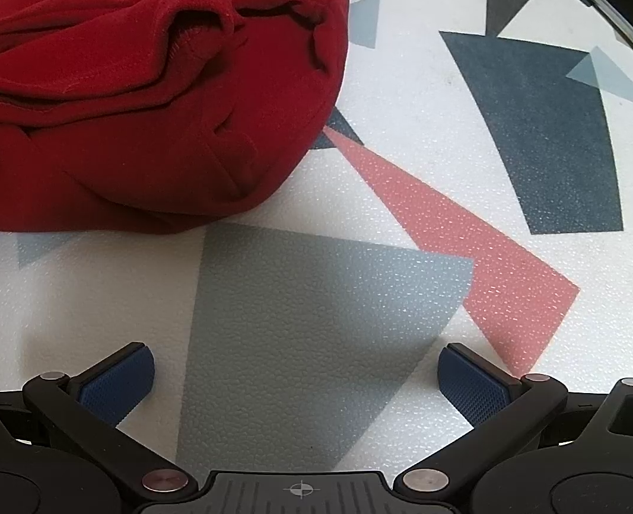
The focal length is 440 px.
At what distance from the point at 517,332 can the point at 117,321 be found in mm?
150

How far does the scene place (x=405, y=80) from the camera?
209 millimetres

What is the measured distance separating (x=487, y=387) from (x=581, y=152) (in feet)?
0.532

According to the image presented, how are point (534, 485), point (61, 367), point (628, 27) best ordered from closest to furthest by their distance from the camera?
point (534, 485) → point (61, 367) → point (628, 27)

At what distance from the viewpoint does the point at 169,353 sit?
14.6 centimetres

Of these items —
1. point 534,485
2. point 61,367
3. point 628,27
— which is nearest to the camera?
point 534,485

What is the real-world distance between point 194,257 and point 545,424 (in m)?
0.131

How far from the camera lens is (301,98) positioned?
0.606ft

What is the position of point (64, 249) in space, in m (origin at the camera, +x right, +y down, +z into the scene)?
(-0.102, -0.002, 0.160)

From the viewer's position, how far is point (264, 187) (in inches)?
6.70

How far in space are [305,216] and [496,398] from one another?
0.103 metres

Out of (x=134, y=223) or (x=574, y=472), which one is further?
(x=134, y=223)

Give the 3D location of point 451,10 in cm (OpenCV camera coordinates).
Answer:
(8.8, -15.6, 24.2)

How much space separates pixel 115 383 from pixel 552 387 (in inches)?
4.12

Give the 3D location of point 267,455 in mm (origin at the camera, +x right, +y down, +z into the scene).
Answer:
(-16, 65, 134)

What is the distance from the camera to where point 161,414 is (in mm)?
137

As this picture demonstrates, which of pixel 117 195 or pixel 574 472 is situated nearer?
pixel 574 472

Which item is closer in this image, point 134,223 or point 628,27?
point 134,223

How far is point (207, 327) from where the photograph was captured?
152 mm

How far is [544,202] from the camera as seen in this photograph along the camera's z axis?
183 millimetres

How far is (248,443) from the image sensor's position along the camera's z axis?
13.6 centimetres

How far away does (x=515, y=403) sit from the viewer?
0.262 ft

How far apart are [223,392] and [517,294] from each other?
11.7 cm
